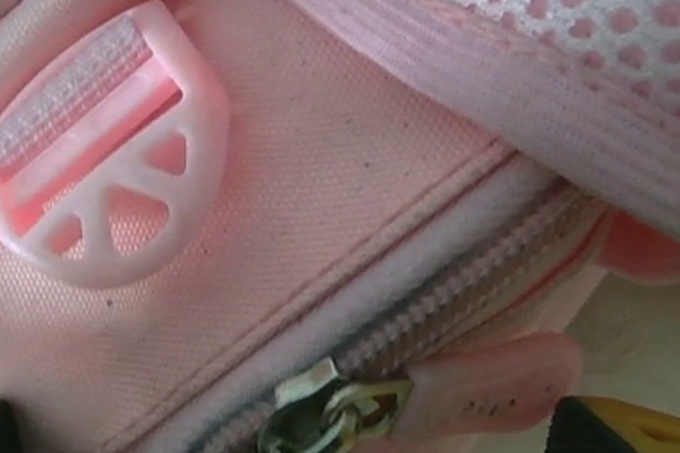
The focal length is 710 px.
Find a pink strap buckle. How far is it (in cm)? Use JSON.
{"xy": [99, 169], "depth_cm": 9.0}
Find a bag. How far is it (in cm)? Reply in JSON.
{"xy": [306, 117], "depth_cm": 9.4}
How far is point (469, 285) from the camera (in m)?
0.085
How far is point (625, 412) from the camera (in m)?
0.084
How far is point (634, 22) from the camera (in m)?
0.076
